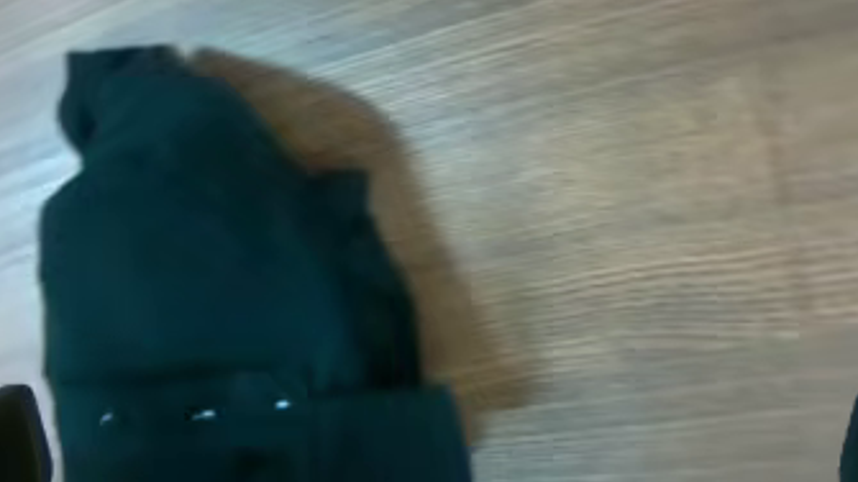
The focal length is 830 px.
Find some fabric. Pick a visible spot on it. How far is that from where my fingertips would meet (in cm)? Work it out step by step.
Where the fingertips would meet: at (461, 431), depth: about 9.5 cm
Fabric: at (262, 444), depth: about 31.2 cm
Forward = object depth - fingertip depth = 31.2 - 9.5 = 21.7 cm
Right of the fingertips: about -7.5 cm
Down from the fingertips: about 8.5 cm
Straight-line distance = sqrt(forward^2 + right^2 + down^2) = sqrt(21.7^2 + (-7.5)^2 + 8.5^2) = 24.5 cm
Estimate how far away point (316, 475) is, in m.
0.301
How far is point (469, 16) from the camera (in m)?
0.354
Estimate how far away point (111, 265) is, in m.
0.335
